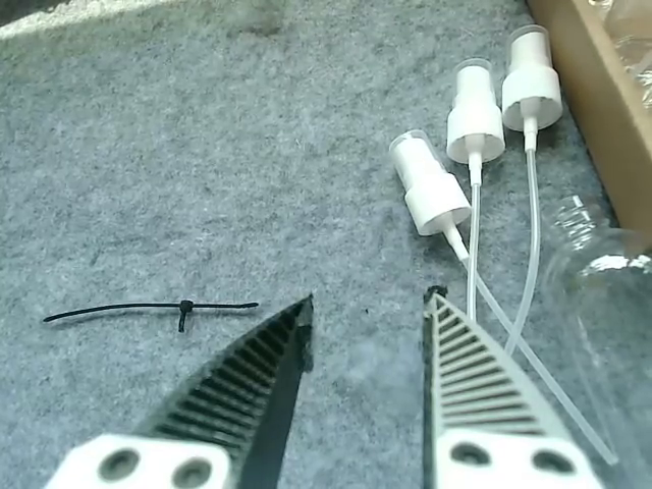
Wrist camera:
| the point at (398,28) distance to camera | 23.3 centimetres. |
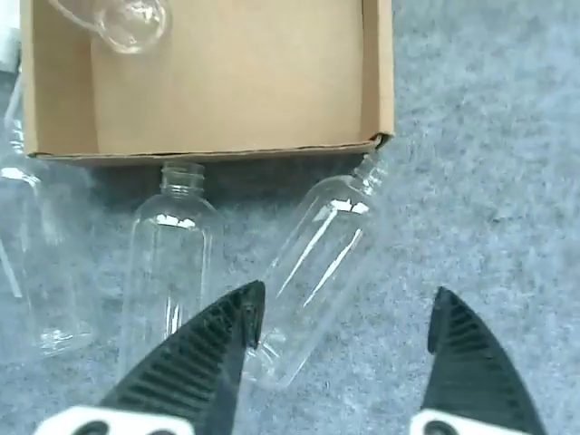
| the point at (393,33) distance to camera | 20.0 centimetres. |
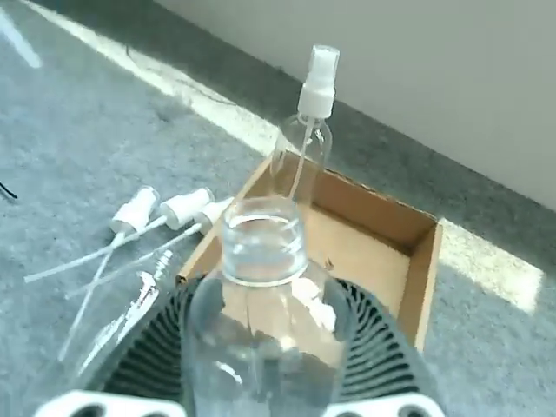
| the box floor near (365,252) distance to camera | 33.5 centimetres. |
